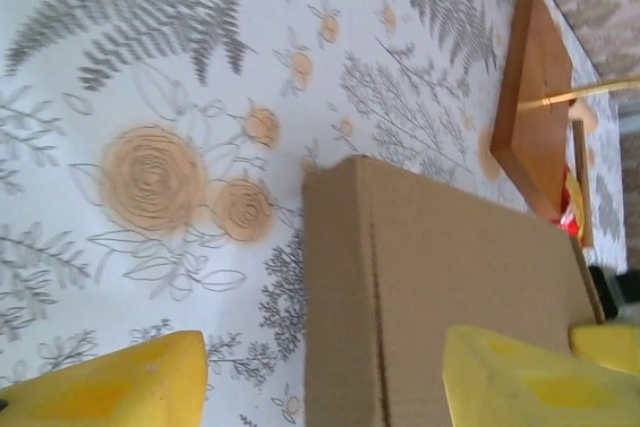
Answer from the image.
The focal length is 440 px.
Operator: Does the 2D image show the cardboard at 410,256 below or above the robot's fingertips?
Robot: above
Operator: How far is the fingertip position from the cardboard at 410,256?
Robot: 98 mm
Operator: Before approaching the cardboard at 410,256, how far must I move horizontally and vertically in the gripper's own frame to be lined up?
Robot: right by 37 mm, then down by 34 mm
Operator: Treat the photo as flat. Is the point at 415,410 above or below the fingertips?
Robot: below
